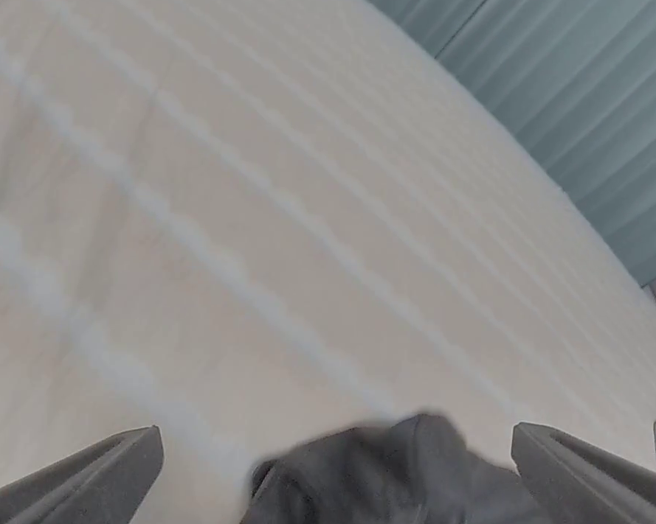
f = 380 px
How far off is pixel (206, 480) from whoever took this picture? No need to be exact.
14 cm
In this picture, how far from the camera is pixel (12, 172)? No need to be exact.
15 cm
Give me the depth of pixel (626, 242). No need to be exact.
129 cm
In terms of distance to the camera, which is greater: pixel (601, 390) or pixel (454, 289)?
pixel (601, 390)
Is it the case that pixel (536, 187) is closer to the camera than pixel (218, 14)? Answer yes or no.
no
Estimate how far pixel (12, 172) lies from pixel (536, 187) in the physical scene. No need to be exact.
90 cm
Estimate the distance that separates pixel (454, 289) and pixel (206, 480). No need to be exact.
25 cm
